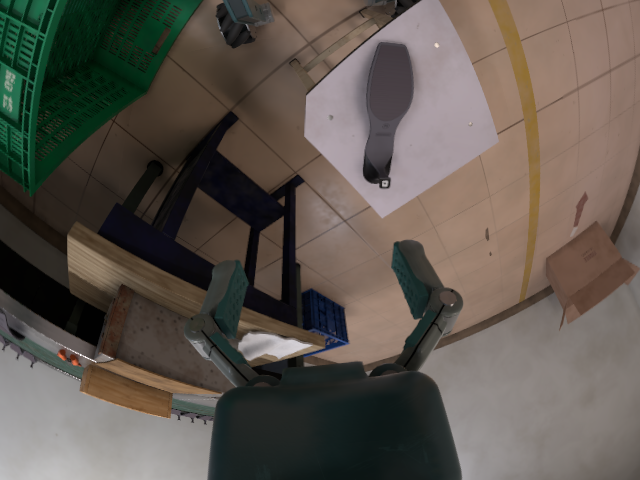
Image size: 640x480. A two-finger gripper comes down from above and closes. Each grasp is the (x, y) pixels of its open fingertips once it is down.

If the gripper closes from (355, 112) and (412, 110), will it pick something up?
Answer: Yes

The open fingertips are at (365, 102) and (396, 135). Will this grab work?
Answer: No

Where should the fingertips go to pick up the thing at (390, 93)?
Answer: [[357, 118], [404, 121]]

